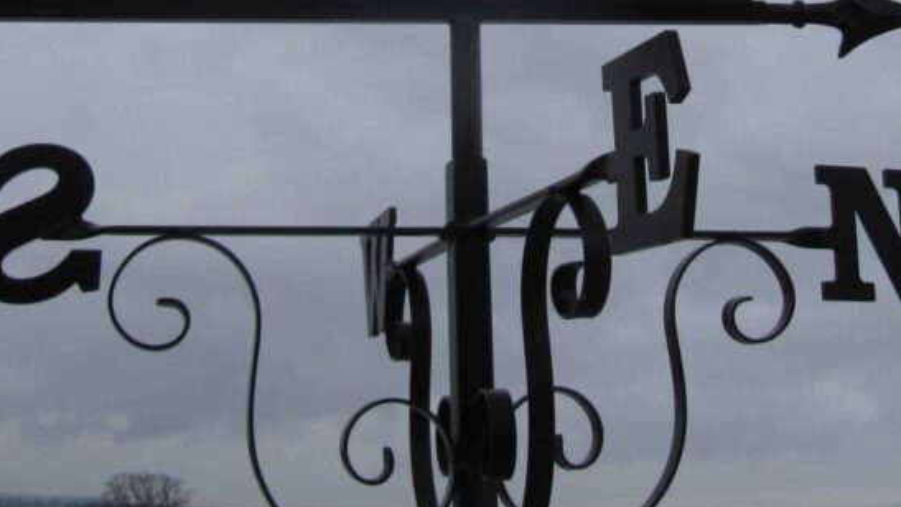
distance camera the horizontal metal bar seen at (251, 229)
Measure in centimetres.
About 124.8 centimetres from the camera.
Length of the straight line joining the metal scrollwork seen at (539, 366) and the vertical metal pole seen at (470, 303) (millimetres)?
Somewhere around 146 millimetres.
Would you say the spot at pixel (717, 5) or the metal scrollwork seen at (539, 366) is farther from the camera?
The spot at pixel (717, 5), by depth.
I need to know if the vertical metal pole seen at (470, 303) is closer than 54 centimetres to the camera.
No.
